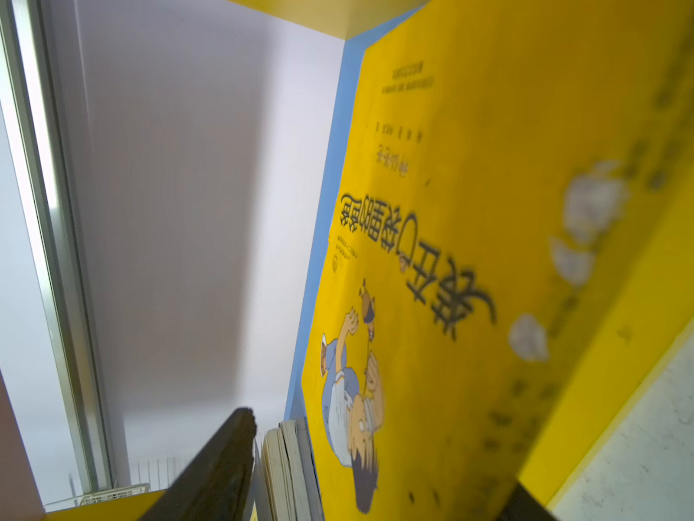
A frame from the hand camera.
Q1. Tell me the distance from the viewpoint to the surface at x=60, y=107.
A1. From the viewpoint of this photo, the surface at x=60, y=107 is 0.248 m away.

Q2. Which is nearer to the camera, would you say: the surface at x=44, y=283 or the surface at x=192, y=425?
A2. Of the surface at x=192, y=425 and the surface at x=44, y=283, the one nearer the lens is the surface at x=44, y=283.

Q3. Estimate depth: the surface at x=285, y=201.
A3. The surface at x=285, y=201 is at a depth of 0.363 m.

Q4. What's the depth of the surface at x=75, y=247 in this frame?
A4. The estimated depth of the surface at x=75, y=247 from the camera is 0.296 m.

